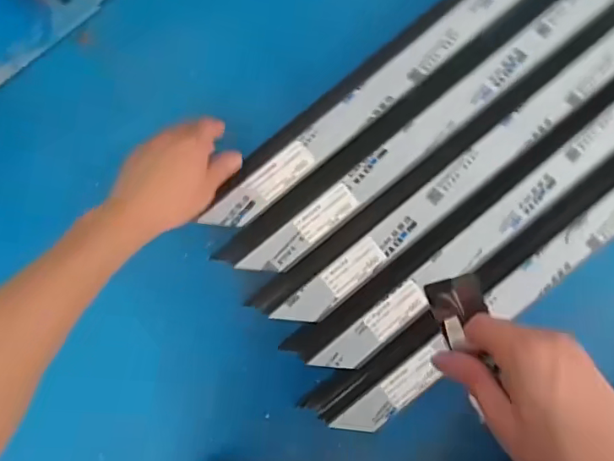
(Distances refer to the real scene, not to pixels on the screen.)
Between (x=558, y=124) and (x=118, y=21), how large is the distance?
1.746 feet

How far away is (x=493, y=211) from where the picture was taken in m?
0.560

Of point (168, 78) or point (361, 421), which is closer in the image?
point (361, 421)

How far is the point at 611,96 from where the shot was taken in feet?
1.785

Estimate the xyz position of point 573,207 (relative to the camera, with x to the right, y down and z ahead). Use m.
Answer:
(0.298, -0.027, 0.552)

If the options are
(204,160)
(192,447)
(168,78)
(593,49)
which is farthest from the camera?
(168,78)

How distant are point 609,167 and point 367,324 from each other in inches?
12.70

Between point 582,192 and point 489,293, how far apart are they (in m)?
0.153

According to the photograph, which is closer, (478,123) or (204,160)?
(204,160)

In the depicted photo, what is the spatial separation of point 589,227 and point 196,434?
50.0 cm

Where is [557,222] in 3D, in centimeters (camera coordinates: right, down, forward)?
(28.1, -1.1, 55.4)

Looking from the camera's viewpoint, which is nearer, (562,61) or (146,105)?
(562,61)

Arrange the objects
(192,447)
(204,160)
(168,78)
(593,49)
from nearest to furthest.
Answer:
1. (204,160)
2. (593,49)
3. (192,447)
4. (168,78)

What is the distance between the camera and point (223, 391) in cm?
61.9

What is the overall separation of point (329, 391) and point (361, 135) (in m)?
0.299

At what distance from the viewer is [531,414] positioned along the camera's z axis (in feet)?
0.986

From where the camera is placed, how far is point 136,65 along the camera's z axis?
640 millimetres

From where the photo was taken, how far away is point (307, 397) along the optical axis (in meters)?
0.618

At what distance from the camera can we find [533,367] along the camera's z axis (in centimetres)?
30.0

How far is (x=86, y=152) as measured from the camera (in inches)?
25.78

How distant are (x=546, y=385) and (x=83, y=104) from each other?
0.585 metres

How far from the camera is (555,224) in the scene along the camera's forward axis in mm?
554

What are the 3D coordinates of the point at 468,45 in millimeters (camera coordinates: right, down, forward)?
(183, -210, 544)
